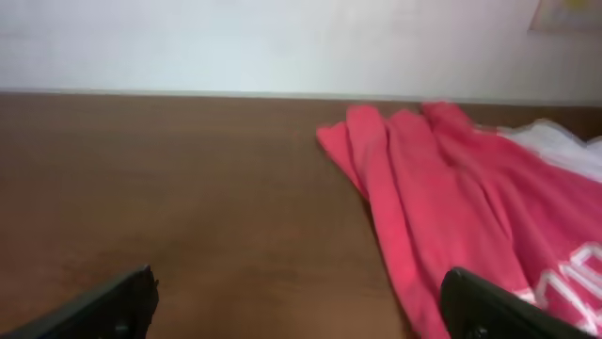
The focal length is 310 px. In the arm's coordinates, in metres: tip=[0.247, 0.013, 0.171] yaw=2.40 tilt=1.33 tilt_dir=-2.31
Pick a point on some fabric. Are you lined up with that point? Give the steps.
Fabric: pixel (482, 210)
Where the gripper would land if lowered straight down: below the image
Gap right in the image ≈ 0.193 m
Gap up in the image ≈ 0.177 m
Image right, in the arm's axes = (cos(yaw), sin(yaw)) = (cos(2.40), sin(2.40)) = (-0.737, 0.675)
Image up, in the arm's axes = (-sin(yaw), cos(yaw)) = (-0.675, -0.737)
Move = gap right × image right + gap up × image up = 0.193 × (-0.737, 0.675) + 0.177 × (-0.675, -0.737) = (-0.262, 0.000) m
Goal = tip + move = (0.247, 0.013) + (-0.262, 0.000) = (-0.015, 0.013) m
Length of the move = √((-0.262)² + 0.000²) = 0.262 m
Lined up (within 0.02 m)? 0.262 ≥ 0.02, so no
